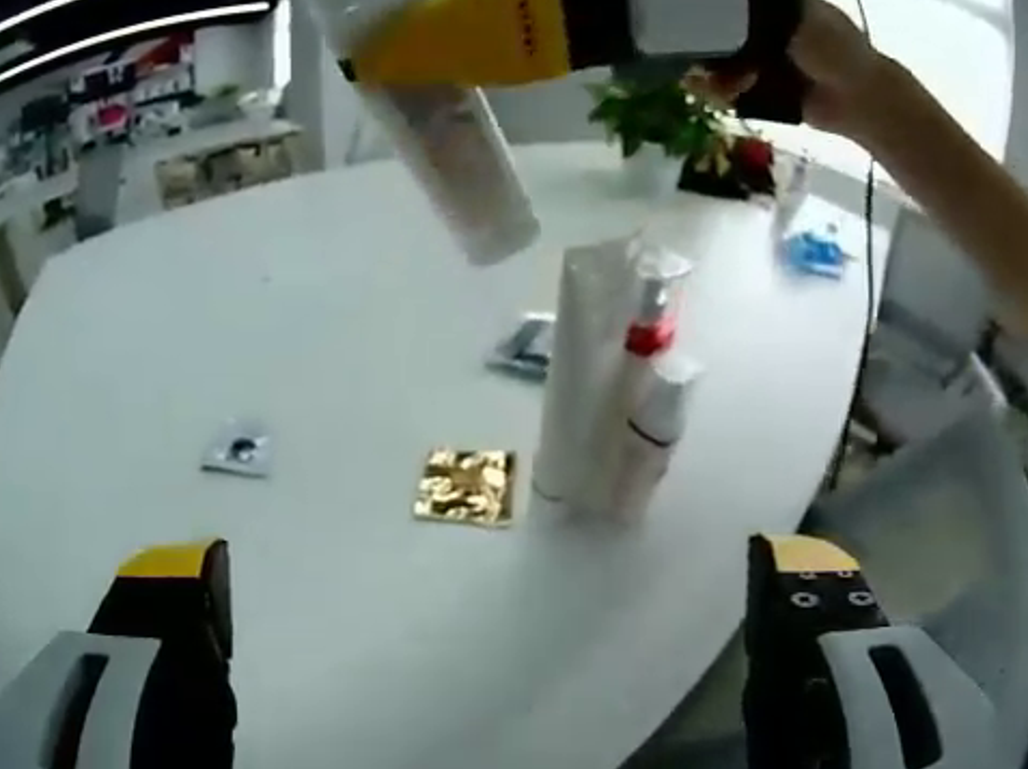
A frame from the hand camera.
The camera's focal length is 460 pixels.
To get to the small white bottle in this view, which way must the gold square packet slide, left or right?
right
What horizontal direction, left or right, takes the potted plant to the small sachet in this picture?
left
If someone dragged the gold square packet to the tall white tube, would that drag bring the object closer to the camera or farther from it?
closer
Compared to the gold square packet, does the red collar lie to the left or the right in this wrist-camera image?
right
